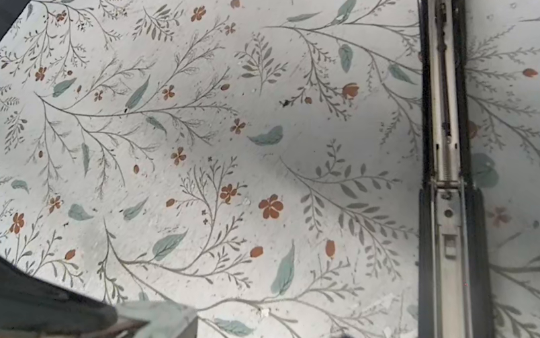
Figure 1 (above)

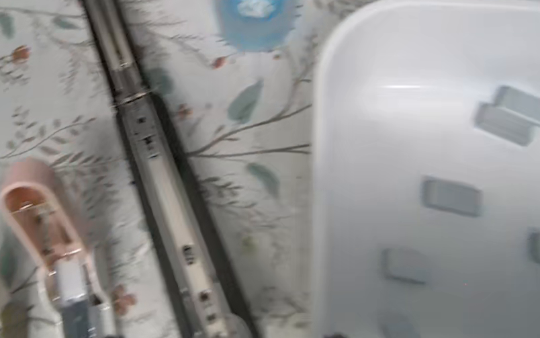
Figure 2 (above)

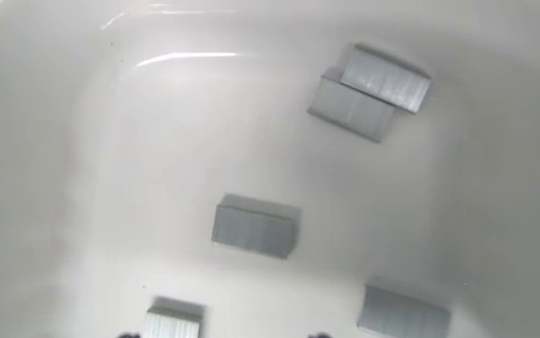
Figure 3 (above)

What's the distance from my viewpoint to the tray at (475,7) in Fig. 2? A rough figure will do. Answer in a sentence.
The scene depth at the tray at (475,7) in Fig. 2 is 9 in.
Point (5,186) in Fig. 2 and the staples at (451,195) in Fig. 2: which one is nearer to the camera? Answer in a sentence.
Of the staples at (451,195) in Fig. 2 and point (5,186) in Fig. 2, the one nearer the lens is point (5,186) in Fig. 2.
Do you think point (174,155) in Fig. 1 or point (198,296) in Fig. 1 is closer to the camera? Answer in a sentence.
Of point (174,155) in Fig. 1 and point (198,296) in Fig. 1, the camera is closer to point (198,296) in Fig. 1.
